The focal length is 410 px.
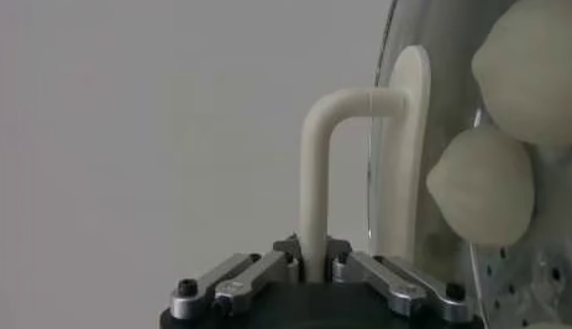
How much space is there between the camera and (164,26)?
50.1cm

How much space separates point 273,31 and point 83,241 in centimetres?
37.5

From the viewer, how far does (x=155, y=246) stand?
549mm

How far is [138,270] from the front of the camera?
1.819ft

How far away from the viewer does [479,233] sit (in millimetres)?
259

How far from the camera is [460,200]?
261 millimetres

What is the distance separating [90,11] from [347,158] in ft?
1.214

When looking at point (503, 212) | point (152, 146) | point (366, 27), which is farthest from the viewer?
point (152, 146)

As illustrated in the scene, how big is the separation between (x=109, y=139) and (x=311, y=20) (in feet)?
0.984

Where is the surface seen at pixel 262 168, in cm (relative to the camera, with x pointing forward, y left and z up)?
(53.3, 3.0, -0.5)

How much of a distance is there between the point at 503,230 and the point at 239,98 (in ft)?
1.162

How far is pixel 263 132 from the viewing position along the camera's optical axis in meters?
0.527

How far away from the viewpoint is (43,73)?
20.24 inches

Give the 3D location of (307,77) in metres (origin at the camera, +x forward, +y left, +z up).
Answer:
(0.510, -0.027, 0.110)

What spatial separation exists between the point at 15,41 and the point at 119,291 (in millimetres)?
348

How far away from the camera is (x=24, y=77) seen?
51.5cm

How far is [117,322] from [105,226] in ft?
0.437

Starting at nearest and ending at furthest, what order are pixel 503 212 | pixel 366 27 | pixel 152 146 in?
pixel 503 212, pixel 366 27, pixel 152 146

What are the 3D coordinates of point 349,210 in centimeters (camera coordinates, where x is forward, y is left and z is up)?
(54.0, -8.3, -6.0)

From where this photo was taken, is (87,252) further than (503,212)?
Yes

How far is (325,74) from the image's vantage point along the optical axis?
507 mm

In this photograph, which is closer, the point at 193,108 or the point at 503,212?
the point at 503,212

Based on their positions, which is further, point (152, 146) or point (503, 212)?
point (152, 146)
